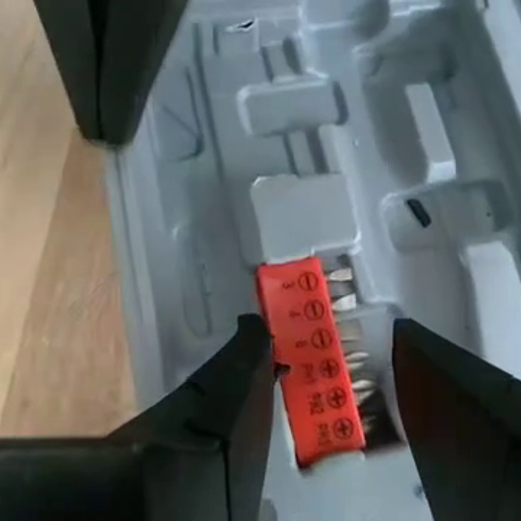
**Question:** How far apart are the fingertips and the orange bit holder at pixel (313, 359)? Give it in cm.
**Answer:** 0.8 centimetres

